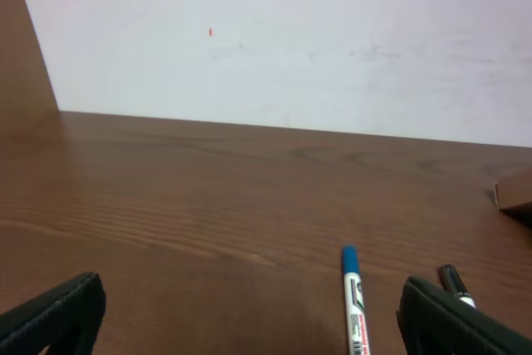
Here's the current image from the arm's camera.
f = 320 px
Operator: If the picture were rotated 270 degrees clockwise, would the blue marker at <354, 302> appear above or below the black marker at <457, 282>?
Robot: Below.
Operator: Which way would you flick the black marker at <457, 282>, right or left from the camera's view, to shrink its gap to the blue marker at <354, 302>?
Robot: Left.
